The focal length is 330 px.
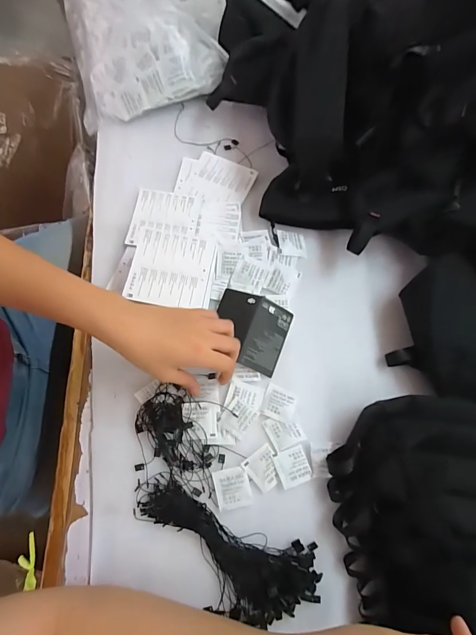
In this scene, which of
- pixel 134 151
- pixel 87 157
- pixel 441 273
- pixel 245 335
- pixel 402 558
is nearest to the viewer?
pixel 402 558

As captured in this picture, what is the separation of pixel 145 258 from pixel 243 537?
1.089 feet

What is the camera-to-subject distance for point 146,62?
1.881 feet

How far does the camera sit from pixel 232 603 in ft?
0.91

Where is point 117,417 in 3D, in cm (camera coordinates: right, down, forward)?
(-14.1, 12.1, 35.6)

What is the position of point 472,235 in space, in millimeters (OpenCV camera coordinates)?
(275, -83, 458)

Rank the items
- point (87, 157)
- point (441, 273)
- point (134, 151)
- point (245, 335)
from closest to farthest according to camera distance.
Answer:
point (245, 335) < point (441, 273) < point (134, 151) < point (87, 157)

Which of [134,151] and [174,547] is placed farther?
[134,151]

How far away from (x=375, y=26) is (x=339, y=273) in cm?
27.6

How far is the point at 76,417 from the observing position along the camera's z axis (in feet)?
1.17

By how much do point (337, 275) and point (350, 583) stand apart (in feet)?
1.23

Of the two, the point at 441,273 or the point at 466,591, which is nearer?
the point at 466,591

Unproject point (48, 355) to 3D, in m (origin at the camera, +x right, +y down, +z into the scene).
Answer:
(-0.279, 0.062, 0.459)

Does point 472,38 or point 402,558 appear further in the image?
point 472,38

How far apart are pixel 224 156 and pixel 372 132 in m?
0.21

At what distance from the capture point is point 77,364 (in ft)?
1.26

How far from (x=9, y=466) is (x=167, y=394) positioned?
23.1 cm

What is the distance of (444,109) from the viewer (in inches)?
17.68

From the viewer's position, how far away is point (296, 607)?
11.19 inches

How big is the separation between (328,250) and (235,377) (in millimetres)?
230

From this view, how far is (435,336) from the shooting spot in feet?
1.38

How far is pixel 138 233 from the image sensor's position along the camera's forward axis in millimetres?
479

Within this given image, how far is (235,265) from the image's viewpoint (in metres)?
0.47
